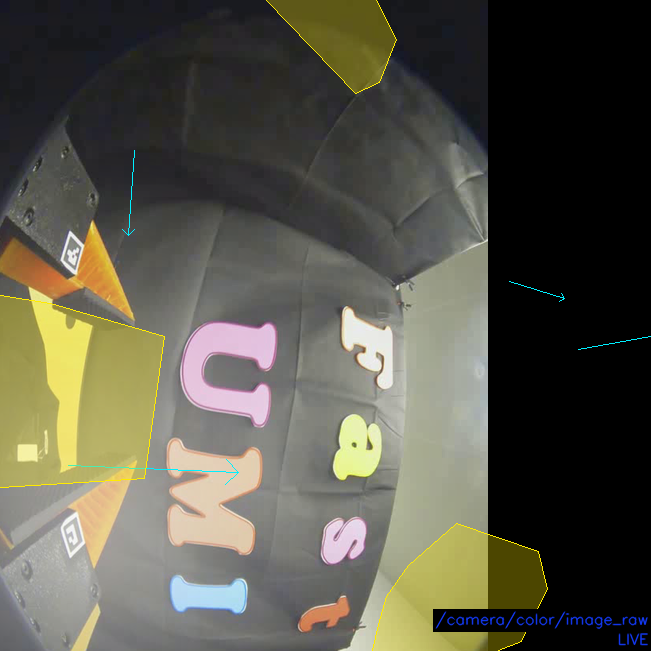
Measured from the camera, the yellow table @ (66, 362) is 46.2 centimetres away.
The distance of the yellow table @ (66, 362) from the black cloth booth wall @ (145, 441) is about 31.2 centimetres.
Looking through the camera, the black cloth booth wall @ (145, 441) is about 55.3 centimetres away.
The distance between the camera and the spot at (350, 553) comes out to 58.8 centimetres.
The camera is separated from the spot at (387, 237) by 77.5 centimetres.
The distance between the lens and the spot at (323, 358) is 77.7 centimetres.
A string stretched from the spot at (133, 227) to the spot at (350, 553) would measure 148.5 centimetres.
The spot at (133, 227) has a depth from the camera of 70.5 centimetres.
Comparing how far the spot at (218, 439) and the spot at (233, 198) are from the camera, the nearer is the spot at (218, 439).
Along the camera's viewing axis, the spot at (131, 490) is 50.7 centimetres out.
